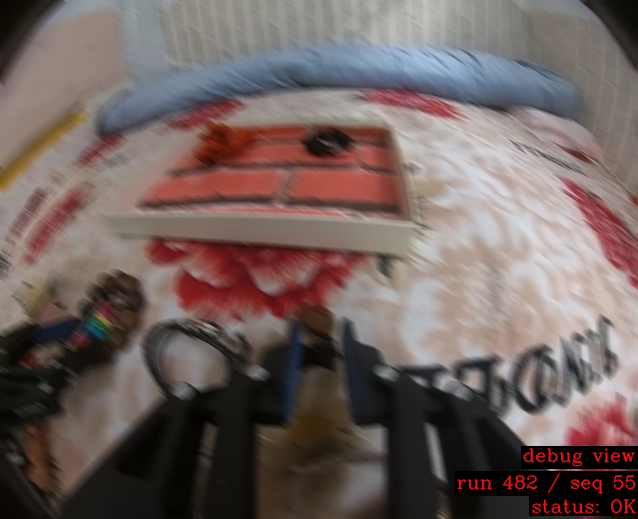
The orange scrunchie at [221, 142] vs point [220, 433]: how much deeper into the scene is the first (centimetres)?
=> About 25.2 cm
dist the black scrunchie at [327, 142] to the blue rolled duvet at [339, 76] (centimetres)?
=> About 46.5 cm
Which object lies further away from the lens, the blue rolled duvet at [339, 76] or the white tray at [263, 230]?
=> The blue rolled duvet
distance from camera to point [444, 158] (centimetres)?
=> About 28.9 cm
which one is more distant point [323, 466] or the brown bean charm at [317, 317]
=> The brown bean charm at [317, 317]
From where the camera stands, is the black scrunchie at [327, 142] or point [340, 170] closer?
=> Point [340, 170]
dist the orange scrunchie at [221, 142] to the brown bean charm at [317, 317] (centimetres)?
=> About 29.0 cm
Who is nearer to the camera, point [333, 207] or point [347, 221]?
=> Point [347, 221]
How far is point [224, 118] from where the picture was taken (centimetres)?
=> About 49.6 cm
